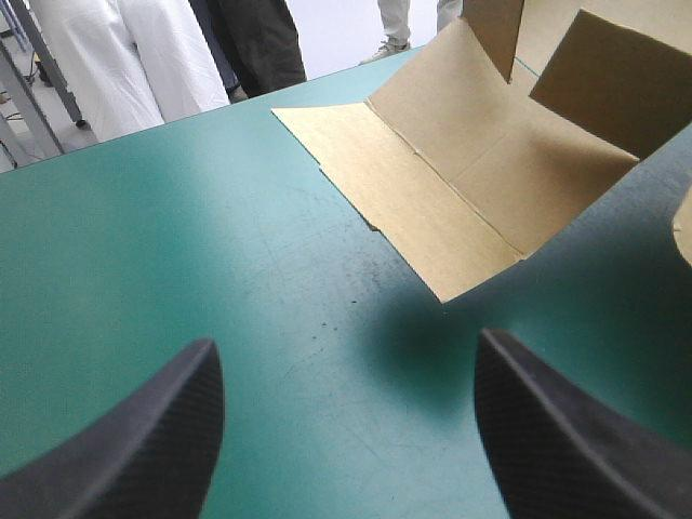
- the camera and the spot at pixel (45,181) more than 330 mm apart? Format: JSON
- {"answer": true}
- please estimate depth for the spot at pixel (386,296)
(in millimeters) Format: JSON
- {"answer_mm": 406}
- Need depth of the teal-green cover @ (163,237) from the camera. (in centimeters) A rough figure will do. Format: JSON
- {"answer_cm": 51}
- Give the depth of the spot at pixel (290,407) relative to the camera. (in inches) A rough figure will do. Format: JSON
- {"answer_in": 14}
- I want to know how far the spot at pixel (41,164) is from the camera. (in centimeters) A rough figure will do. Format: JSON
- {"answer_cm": 68}
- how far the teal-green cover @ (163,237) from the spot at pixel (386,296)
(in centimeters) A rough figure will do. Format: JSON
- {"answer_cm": 24}
